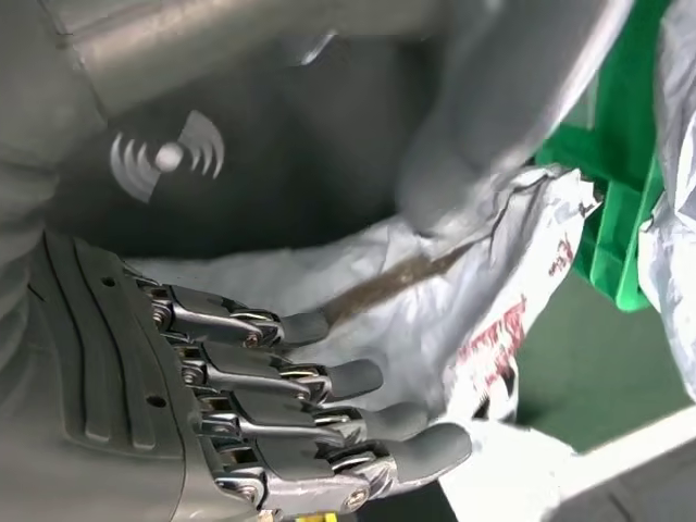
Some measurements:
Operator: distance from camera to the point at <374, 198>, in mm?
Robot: 331
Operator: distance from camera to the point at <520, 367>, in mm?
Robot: 503
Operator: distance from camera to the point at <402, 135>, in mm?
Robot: 318
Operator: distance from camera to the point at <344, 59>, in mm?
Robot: 282
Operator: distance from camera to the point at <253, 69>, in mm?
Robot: 268
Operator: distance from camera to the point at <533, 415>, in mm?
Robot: 564
